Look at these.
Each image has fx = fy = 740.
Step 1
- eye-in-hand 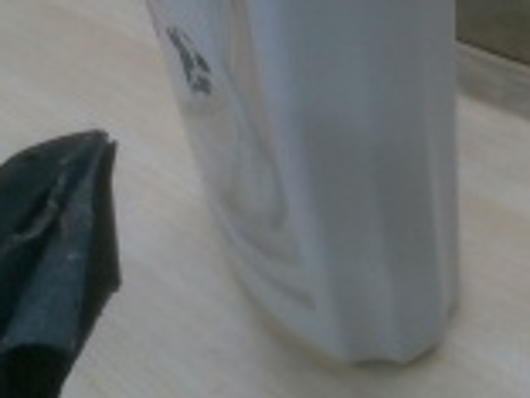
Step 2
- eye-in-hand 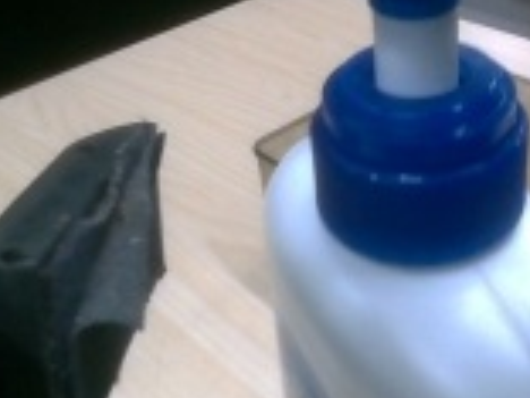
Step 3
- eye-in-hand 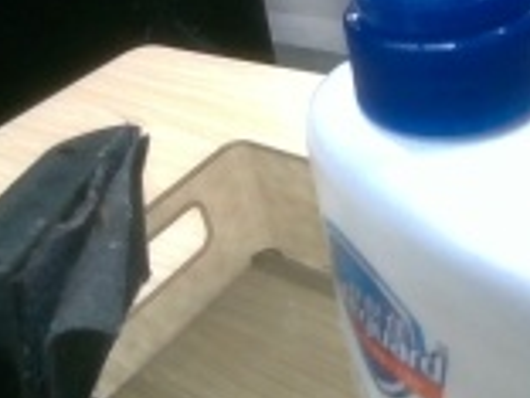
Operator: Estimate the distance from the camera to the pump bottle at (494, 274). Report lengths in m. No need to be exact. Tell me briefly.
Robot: Approximately 0.11 metres.
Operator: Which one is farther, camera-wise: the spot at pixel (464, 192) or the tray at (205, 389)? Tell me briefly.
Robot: Probably the tray at (205, 389).
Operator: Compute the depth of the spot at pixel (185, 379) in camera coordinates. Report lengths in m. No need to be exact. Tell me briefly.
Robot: 0.38 metres or so.
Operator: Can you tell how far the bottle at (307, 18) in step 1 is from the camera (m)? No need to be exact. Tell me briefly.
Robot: It's 0.12 metres away.
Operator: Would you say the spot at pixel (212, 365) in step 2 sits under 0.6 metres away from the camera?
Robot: yes
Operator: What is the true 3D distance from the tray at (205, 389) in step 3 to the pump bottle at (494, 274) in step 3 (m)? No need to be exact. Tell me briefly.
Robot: About 0.27 metres, straight-line.
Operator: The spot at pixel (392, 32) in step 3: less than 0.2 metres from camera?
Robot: yes
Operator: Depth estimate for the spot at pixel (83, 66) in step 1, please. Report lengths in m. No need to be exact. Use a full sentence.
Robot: The camera is 0.32 metres from the spot at pixel (83, 66) in step 1.
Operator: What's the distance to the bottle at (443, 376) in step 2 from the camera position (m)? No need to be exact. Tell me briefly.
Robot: 0.11 metres or so.
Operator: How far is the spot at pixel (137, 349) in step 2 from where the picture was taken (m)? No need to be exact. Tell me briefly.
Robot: I'd say 0.39 metres.
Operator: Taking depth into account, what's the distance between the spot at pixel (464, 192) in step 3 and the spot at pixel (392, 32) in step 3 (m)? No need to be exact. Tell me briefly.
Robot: Somewhere around 0.03 metres.
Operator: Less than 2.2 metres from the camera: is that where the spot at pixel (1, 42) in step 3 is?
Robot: yes
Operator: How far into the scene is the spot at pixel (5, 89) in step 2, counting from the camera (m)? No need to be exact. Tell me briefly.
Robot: Depth: 1.45 metres.
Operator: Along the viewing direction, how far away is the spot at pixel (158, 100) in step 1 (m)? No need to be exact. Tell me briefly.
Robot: Around 0.29 metres.
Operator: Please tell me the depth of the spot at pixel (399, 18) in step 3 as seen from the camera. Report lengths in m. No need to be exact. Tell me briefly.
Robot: Somewhere near 0.11 metres.
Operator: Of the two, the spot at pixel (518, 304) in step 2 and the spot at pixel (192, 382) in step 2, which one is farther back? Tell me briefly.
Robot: The spot at pixel (192, 382) in step 2 is farther.
